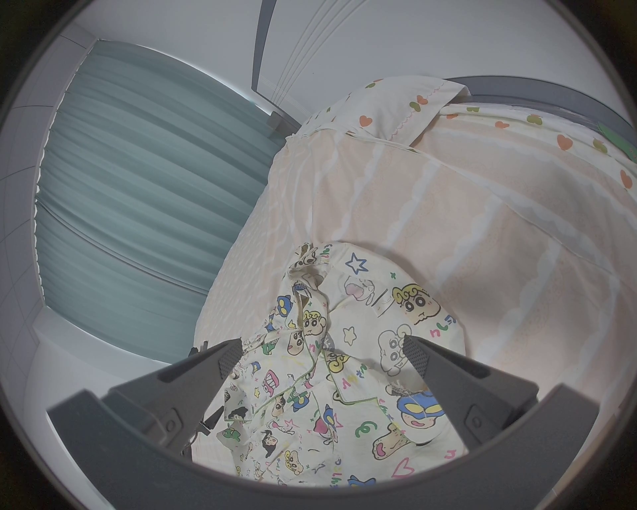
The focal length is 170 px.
1. What's the distance from my viewpoint to the spot at pixel <196, 143>? Answer in a sentence.
Relative to the camera, the spot at pixel <196, 143> sits at a depth of 1003 mm.
2. What's the distance from my viewpoint to the spot at pixel <307, 142>? Answer in a sentence.
From where the picture was taken, the spot at pixel <307, 142> is about 319 mm away.
3. Where along the depth axis is the spot at pixel <314, 379>, counting from the camera? Answer in a sentence.
The range from the camera to the spot at pixel <314, 379> is 190 mm.
4. How far back from the lens is the spot at pixel <213, 211>? Answer in a sentence.
In this image, the depth of the spot at pixel <213, 211> is roughly 1298 mm.
5. Quick sanity check: the spot at pixel <394, 236> more than 90 mm out from the camera? (yes/no)
Yes.
6. What's the distance from my viewpoint to the spot at pixel <439, 141>? Answer in a sentence.
The distance between the lens and the spot at pixel <439, 141> is 213 mm.
7. How far apart are the spot at pixel <196, 143> and the spot at pixel <446, 128> in real space, point to point? Answer in a sentence.
In the real scene, the spot at pixel <196, 143> and the spot at pixel <446, 128> are separated by 1543 mm, point to point.
8. Please tell me the depth of the spot at pixel <446, 128> as seen from the camera. Answer in a sentence.
The spot at pixel <446, 128> has a depth from the camera of 209 mm.
